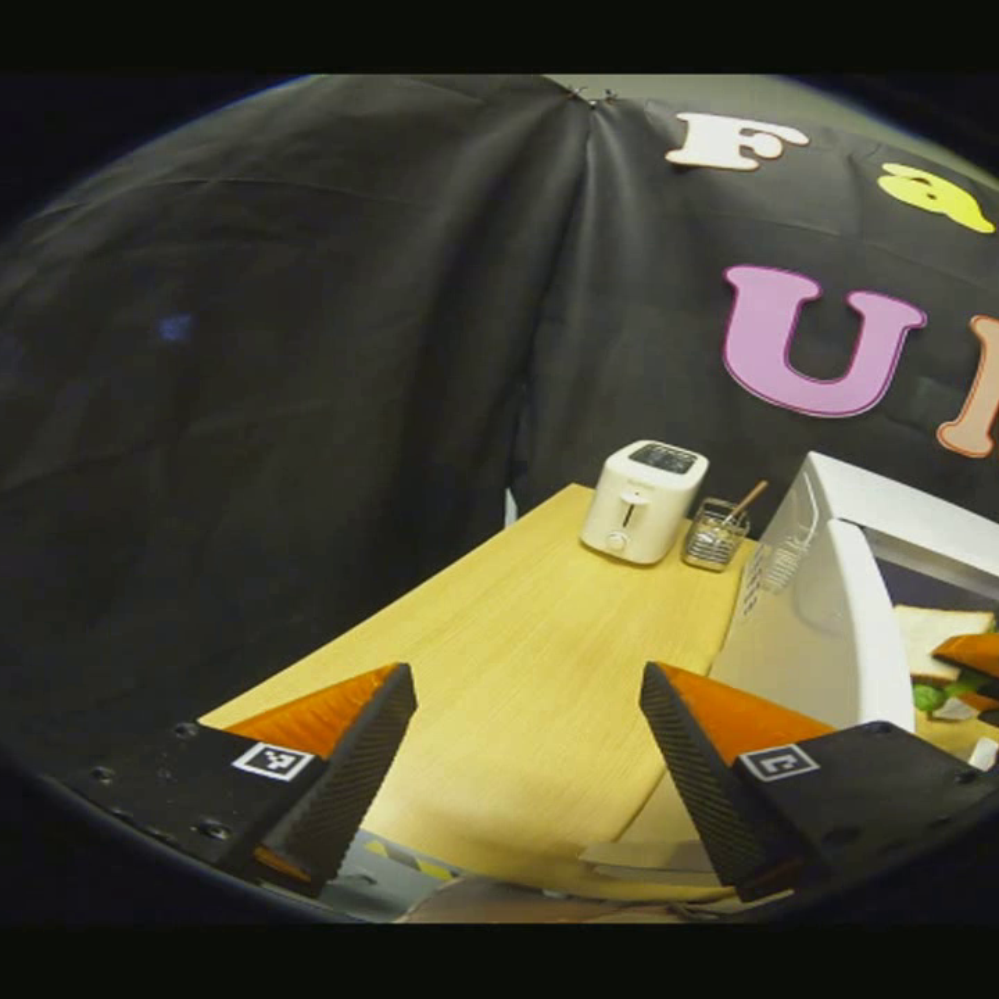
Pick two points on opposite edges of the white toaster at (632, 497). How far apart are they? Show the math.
Real size ≈ 13.2 cm
Edge pixels: (596, 484), (687, 516)
Size in the image = sqrt((687 - 596)^2 + (516 - 484)^2) = 96 px
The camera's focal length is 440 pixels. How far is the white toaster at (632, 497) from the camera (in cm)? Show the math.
Depth = focal length * real size / size in the image = 440 * 13.2 / 96 = 60.5 cm
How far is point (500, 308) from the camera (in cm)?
64.6
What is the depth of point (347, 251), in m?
0.410
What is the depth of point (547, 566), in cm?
57.0
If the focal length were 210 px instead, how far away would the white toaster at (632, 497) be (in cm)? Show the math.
Depth = focal length * real size / size in the image = 210 * 13.2 / 96 = 28.9 cm
